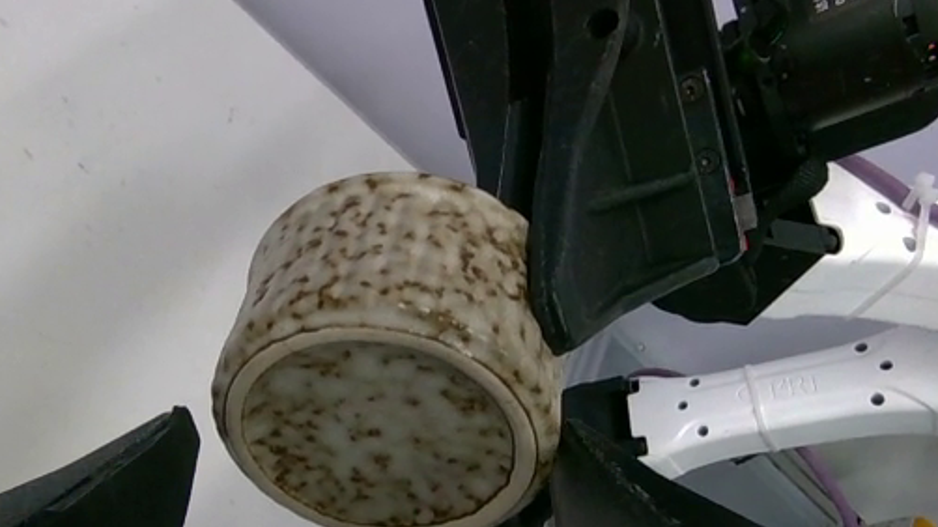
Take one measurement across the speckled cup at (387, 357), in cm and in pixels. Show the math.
Actual size ≈ 5.9 cm
Endpoints: (221, 357), (555, 357)
Size in pixels = 555 - 221 = 334 px
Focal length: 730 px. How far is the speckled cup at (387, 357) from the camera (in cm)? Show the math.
Distance from the camera = focal length × actual size / size in pixels = 730 × 5.9 / 334 = 12.9 cm
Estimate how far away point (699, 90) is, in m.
0.181
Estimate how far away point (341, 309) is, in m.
0.115
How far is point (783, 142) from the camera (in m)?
0.254
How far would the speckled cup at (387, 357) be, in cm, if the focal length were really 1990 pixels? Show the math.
Distance from the camera = focal length × actual size / size in pixels = 1990 × 5.9 / 334 = 35.2 cm
